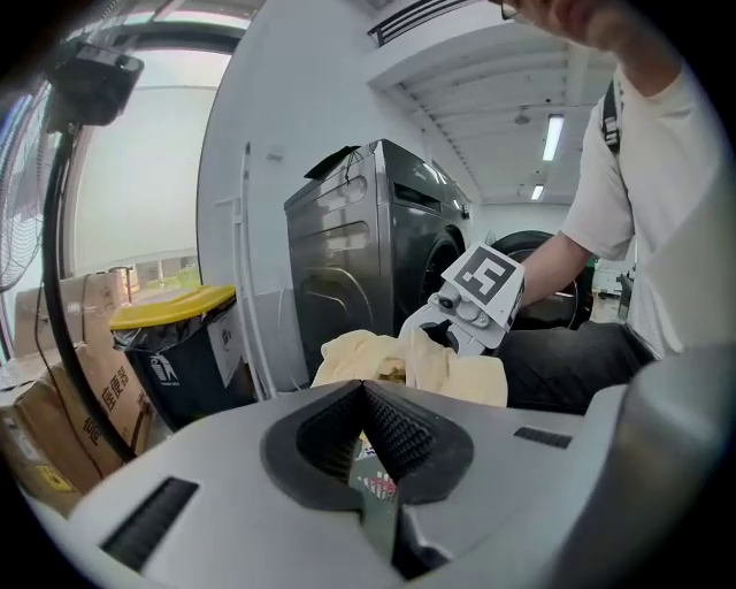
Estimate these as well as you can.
Depth reading at the cloth?
5.9 inches

What depth does the camera see the machine at 369,253 at?
13.1 inches

